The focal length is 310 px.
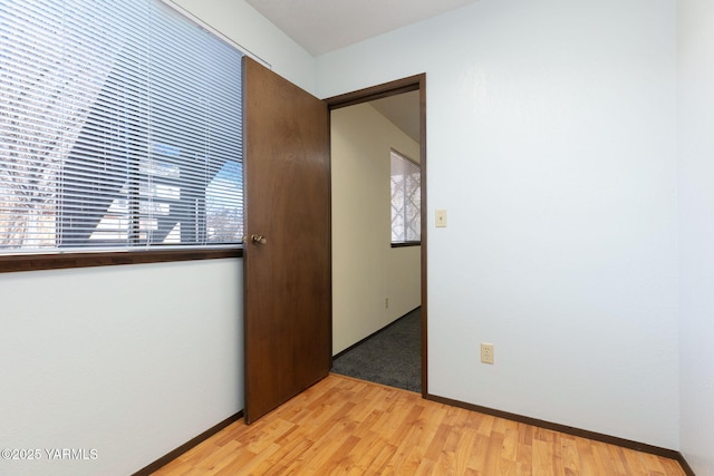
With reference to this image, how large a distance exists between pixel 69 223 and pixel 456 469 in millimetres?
1879

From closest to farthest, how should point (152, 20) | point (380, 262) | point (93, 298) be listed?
point (93, 298), point (152, 20), point (380, 262)

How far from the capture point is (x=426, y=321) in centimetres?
201

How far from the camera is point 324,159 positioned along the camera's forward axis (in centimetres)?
234

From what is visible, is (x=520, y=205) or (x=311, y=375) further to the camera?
(x=311, y=375)

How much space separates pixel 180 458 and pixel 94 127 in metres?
1.50

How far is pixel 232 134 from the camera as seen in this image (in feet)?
6.06

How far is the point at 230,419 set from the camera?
1.74 metres

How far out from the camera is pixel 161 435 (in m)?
1.41

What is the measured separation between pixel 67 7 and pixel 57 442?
5.14 feet

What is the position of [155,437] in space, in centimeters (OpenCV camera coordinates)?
(-89, 89, 139)

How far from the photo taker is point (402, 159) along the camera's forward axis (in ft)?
13.8

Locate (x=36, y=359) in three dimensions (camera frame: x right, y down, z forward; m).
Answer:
(-1.08, 0.41, 1.05)

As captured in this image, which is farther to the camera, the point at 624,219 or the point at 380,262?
the point at 380,262

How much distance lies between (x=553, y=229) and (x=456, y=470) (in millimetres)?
1279

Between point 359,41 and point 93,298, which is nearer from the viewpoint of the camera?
point 93,298

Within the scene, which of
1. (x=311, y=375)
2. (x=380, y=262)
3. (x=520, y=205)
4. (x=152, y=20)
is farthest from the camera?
(x=380, y=262)

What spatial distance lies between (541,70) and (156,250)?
217cm

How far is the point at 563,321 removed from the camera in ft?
5.44

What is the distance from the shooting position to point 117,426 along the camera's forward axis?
1258 mm

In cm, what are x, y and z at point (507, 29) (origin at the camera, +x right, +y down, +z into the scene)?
(85, -118, 177)

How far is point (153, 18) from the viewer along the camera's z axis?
1.42 m

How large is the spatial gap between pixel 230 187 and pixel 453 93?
1.47 meters
